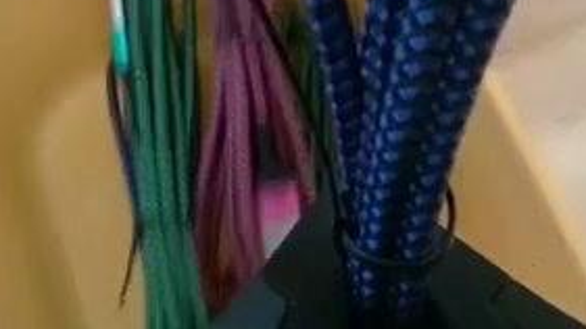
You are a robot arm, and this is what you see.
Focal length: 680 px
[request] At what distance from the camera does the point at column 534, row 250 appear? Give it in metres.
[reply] 0.156 metres
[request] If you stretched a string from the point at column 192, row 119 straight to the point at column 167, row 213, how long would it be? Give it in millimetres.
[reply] 27 millimetres
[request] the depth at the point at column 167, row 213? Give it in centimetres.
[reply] 19.0 centimetres
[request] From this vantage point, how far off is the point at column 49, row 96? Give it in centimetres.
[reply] 22.1 centimetres
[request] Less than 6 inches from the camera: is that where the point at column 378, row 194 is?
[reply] yes
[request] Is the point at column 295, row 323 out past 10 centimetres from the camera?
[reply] no
